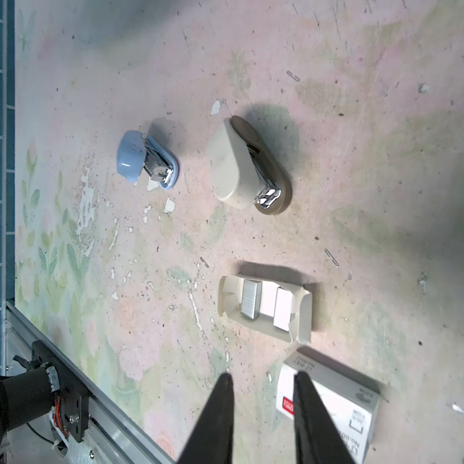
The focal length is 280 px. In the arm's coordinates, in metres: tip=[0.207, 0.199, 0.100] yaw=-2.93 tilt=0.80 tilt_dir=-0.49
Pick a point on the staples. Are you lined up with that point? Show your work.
Staples: at (251, 303)
Where the gripper would land if lowered straight down: (350, 321)
Gap right in the image ≈ -0.068 m
Gap up in the image ≈ 0.001 m
Image right, in the arm's axes = (cos(yaw), sin(yaw)) = (cos(-2.93), sin(-2.93)) = (-0.978, -0.210)
Image up, in the arm's axes = (-sin(yaw), cos(yaw)) = (0.210, -0.978)
Move = gap right * image right + gap up * image up = -0.068 * (-0.978, -0.210) + 0.001 * (0.210, -0.978) = (0.067, 0.013) m
Target = tip + move = (0.207, 0.199) + (0.067, 0.013) = (0.274, 0.212) m
Distance to move = sqrt(0.067^2 + 0.013^2) = 0.068 m
Lined up (within 0.02 m)? 0.068 >= 0.02, so no
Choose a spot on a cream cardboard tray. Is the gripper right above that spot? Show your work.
Cream cardboard tray: at (302, 315)
Where the gripper would land if lowered straight down: (350, 321)
Gap right in the image ≈ -0.022 m
Gap up in the image ≈ 0.003 m
Image right, in the arm's axes = (cos(yaw), sin(yaw)) = (cos(-2.93), sin(-2.93)) = (-0.978, -0.210)
Image up, in the arm's axes = (-sin(yaw), cos(yaw)) = (0.210, -0.978)
Move = gap right * image right + gap up * image up = -0.022 * (-0.978, -0.210) + 0.003 * (0.210, -0.978) = (0.022, 0.002) m
Target = tip + move = (0.207, 0.199) + (0.022, 0.002) = (0.229, 0.201) m
Distance to move = sqrt(0.022^2 + 0.002^2) = 0.022 m
Lined up (within 0.02 m)? 0.022 >= 0.02, so no
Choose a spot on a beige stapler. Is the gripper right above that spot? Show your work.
Beige stapler: at (245, 165)
Where the gripper would land if lowered straight down: (350, 321)
Gap right in the image ≈ -0.044 m
Gap up in the image ≈ 0.084 m
Image right, in the arm's axes = (cos(yaw), sin(yaw)) = (cos(-2.93), sin(-2.93)) = (-0.978, -0.210)
Image up, in the arm's axes = (-sin(yaw), cos(yaw)) = (0.210, -0.978)
Move = gap right * image right + gap up * image up = -0.044 * (-0.978, -0.210) + 0.084 * (0.210, -0.978) = (0.061, -0.073) m
Target = tip + move = (0.207, 0.199) + (0.061, -0.073) = (0.268, 0.126) m
Distance to move = sqrt(0.061^2 + (-0.073)^2) = 0.095 m
Lined up (within 0.02 m)? 0.095 >= 0.02, so no
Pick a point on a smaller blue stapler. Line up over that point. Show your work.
Smaller blue stapler: at (143, 159)
Where the gripper would land if lowered straight down: (350, 321)
Gap right in the image ≈ -0.155 m
Gap up in the image ≈ 0.104 m
Image right, in the arm's axes = (cos(yaw), sin(yaw)) = (cos(-2.93), sin(-2.93)) = (-0.978, -0.210)
Image up, in the arm's axes = (-sin(yaw), cos(yaw)) = (0.210, -0.978)
Move = gap right * image right + gap up * image up = -0.155 * (-0.978, -0.210) + 0.104 * (0.210, -0.978) = (0.173, -0.069) m
Target = tip + move = (0.207, 0.199) + (0.173, -0.069) = (0.380, 0.130) m
Distance to move = sqrt(0.173^2 + (-0.069)^2) = 0.186 m
Already lined up (within 0.02 m)? 0.186 >= 0.02, so no
